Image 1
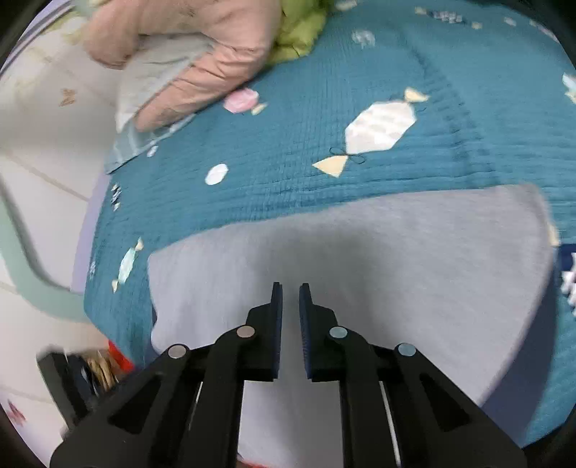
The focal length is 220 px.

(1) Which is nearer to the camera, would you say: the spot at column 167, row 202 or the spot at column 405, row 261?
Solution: the spot at column 405, row 261
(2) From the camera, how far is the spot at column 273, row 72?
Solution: about 339 millimetres
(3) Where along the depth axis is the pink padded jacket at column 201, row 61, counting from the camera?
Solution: about 303 millimetres
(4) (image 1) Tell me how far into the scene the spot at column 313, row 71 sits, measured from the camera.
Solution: about 287 millimetres
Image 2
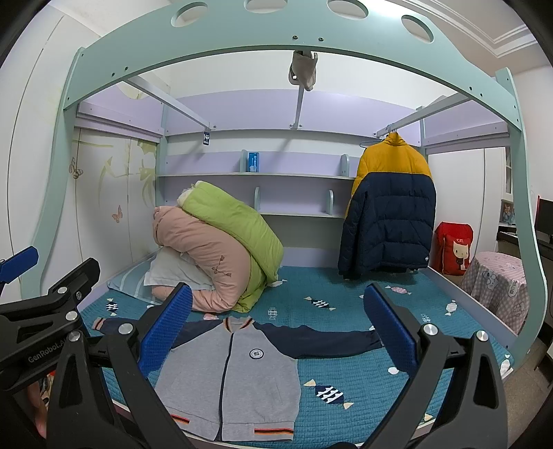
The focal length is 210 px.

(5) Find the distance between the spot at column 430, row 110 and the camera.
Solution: about 611 millimetres
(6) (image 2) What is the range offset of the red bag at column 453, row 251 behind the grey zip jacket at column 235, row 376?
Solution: about 603 millimetres
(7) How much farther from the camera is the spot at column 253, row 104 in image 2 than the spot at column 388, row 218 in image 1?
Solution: 1082 millimetres
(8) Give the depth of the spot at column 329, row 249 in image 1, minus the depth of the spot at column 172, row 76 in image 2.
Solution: -1074 millimetres
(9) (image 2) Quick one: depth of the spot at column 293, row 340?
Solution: about 716 millimetres
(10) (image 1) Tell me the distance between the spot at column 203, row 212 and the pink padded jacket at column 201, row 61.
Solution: about 309 millimetres
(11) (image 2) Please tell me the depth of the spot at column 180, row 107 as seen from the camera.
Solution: about 815 millimetres
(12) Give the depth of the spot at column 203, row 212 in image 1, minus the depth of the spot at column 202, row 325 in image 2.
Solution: -487 millimetres
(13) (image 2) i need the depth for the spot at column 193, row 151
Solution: about 1349 millimetres
